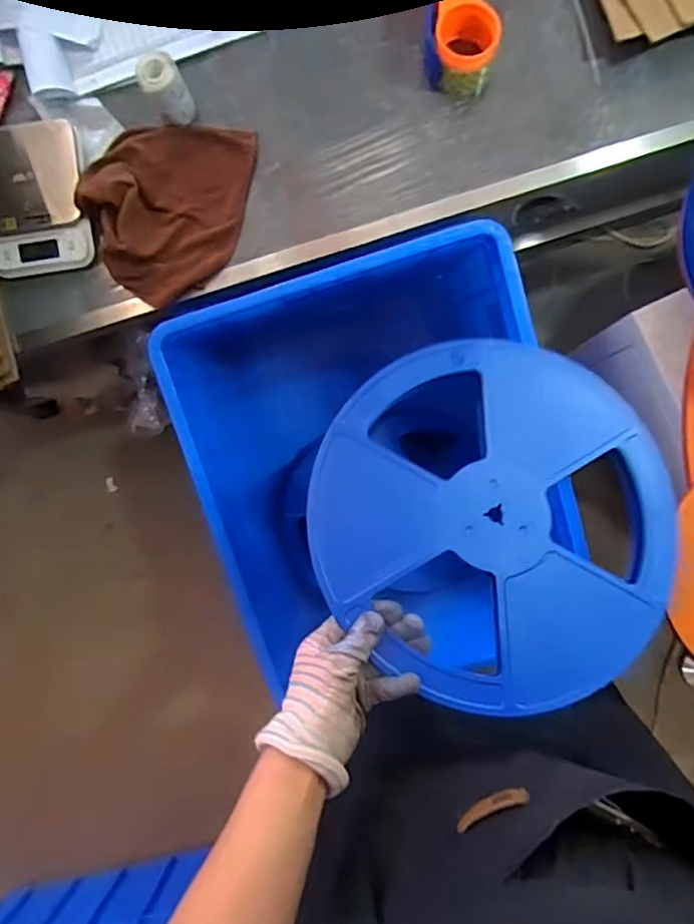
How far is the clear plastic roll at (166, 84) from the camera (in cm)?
76.4
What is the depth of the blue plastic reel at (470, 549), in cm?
51.2
